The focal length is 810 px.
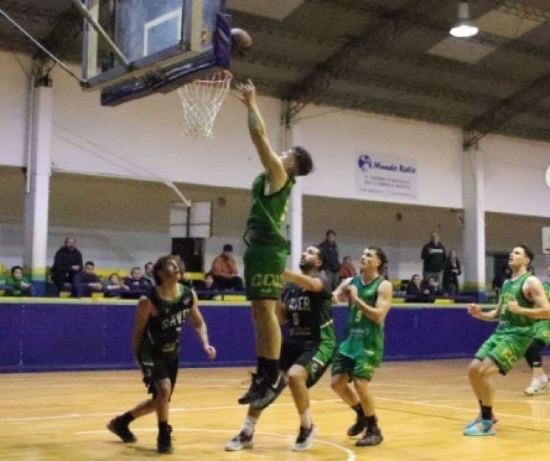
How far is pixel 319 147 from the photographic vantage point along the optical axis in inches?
884

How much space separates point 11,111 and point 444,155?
42.5 ft

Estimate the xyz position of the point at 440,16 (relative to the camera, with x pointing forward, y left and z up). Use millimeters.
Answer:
(19547, -3974, 5131)

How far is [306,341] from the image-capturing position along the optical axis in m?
7.60

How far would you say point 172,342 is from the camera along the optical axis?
7137mm

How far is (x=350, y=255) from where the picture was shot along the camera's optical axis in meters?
25.7

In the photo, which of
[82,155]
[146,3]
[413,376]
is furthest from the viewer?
[82,155]

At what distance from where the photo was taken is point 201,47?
278 inches

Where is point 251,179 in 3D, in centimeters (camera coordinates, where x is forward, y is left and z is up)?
(2145, 63, 135)

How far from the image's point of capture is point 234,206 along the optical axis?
2356 cm

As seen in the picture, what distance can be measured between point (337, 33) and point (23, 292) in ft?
31.4

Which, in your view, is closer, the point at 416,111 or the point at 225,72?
the point at 225,72

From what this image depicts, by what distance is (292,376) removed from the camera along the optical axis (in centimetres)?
720

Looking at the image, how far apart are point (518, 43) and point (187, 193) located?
9.56 meters

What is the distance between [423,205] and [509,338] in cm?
1616

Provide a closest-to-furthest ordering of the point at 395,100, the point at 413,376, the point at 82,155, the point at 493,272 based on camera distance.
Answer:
the point at 413,376 → the point at 82,155 → the point at 395,100 → the point at 493,272

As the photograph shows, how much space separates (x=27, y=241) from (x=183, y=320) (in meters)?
12.1

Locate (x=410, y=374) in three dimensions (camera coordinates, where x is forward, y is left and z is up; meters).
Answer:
(16.08, -2.68, -2.85)

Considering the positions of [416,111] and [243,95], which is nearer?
[243,95]

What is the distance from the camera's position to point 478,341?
21812mm

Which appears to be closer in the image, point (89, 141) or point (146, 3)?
point (146, 3)

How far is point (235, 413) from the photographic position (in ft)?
32.2

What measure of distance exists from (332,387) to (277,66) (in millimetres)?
13963
